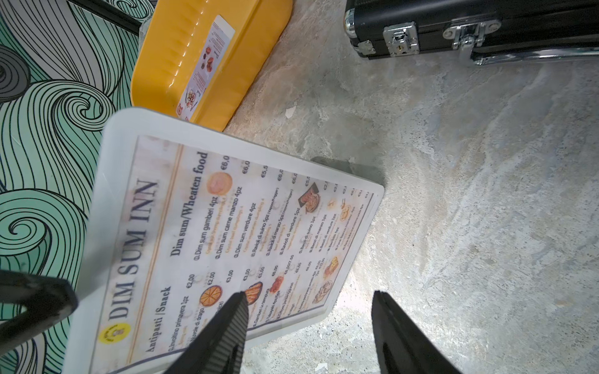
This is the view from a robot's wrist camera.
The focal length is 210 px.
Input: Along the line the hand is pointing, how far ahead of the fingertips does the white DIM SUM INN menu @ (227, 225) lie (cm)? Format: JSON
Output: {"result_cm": 4.9}
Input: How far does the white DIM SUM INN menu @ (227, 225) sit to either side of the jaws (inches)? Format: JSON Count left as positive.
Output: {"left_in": 2.0}
